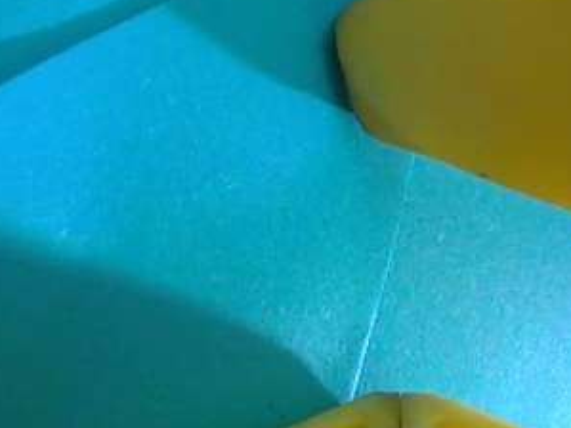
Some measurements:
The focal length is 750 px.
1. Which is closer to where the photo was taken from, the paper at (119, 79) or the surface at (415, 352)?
The paper at (119, 79).
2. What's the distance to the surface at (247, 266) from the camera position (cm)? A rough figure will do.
8 centimeters.
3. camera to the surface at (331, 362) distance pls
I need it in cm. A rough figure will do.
9 centimeters.
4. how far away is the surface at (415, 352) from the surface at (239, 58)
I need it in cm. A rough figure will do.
5 centimeters.
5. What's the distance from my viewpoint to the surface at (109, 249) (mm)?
74 millimeters.
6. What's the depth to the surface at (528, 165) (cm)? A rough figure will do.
7 centimeters.
